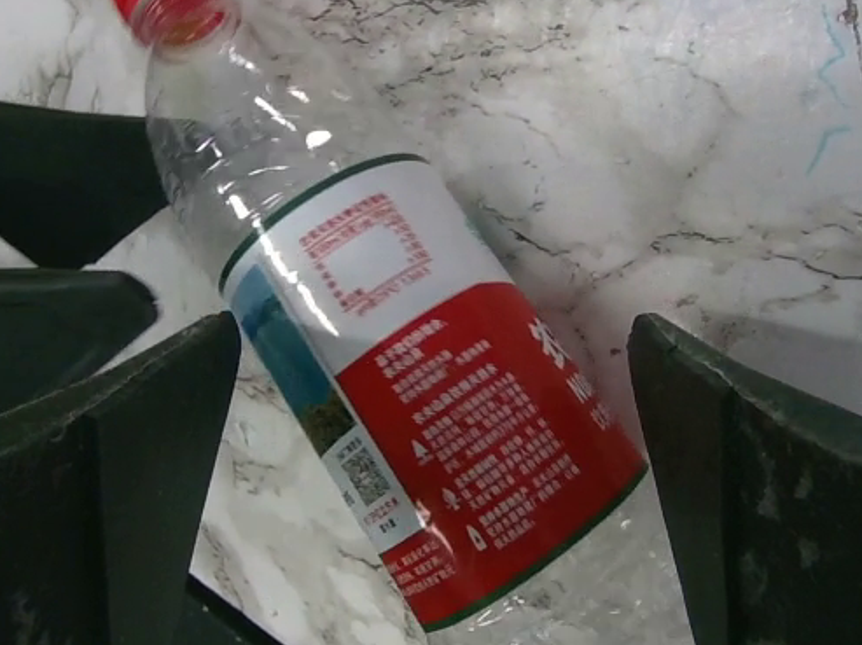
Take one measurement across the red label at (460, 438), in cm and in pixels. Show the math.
Real span ≈ 5.1 cm
Endpoints: (390, 338), (547, 562)
Span in the image = √((547 - 390)² + (562 - 338)²) = 274 px
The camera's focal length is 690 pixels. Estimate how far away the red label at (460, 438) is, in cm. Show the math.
Depth = focal length · real span / span in the image = 690 · 5.1 / 274 = 12.8 cm
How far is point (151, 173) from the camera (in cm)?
21.5
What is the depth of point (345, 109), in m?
0.16
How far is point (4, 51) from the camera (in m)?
0.35
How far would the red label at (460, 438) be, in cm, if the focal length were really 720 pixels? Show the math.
Depth = focal length · real span / span in the image = 720 · 5.1 / 274 = 13.4 cm
